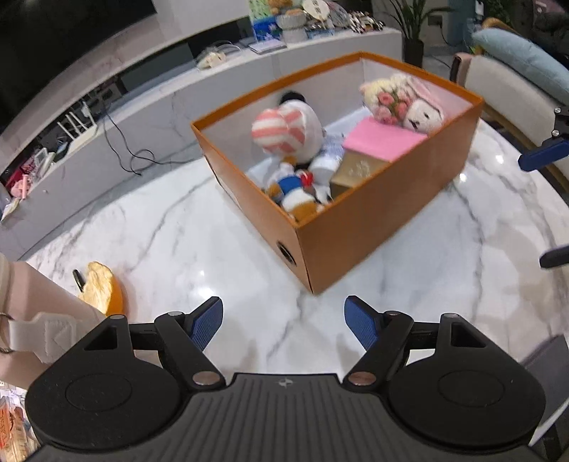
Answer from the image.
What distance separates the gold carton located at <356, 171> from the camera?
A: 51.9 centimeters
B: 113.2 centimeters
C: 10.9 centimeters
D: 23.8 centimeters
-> D
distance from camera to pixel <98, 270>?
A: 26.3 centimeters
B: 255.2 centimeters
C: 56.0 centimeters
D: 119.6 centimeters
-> A
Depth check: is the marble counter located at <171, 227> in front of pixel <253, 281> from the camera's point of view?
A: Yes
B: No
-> B
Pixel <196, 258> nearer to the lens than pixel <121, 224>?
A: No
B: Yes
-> B
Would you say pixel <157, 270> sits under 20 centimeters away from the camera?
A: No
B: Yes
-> A
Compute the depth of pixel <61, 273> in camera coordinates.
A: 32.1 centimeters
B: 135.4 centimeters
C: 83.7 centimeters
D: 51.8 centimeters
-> A
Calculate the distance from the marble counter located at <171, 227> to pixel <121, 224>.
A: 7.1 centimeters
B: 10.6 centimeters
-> B
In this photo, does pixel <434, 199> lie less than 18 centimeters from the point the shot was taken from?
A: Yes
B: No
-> B
